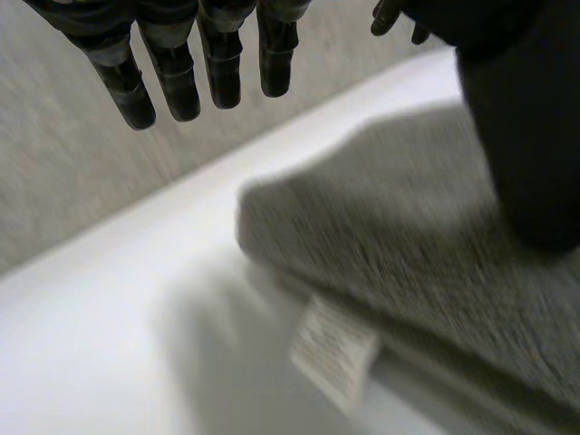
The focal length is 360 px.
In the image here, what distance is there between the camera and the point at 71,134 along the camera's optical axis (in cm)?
50.9

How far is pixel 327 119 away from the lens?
63.0cm

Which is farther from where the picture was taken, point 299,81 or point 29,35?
point 299,81

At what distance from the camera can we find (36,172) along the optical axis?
49.3 centimetres

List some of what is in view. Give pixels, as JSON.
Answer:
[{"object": "towel", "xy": [408, 246]}]

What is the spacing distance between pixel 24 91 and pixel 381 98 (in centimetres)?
55.1

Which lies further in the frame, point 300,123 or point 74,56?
point 300,123

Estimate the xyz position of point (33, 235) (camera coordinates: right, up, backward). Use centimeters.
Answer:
(-36.8, -2.1, -50.3)

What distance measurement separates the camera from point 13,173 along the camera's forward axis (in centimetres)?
48.0

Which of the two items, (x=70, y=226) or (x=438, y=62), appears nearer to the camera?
(x=70, y=226)

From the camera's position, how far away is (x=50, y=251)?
0.512m

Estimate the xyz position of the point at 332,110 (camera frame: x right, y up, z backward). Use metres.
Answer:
(0.079, 0.211, -0.677)

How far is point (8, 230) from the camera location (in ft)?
1.598

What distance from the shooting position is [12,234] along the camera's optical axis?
490mm

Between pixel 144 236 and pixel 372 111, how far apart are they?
16.04 inches

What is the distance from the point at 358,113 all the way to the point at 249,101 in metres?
0.200

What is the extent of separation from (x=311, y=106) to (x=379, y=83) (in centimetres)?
15.3

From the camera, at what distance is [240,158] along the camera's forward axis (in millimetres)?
582
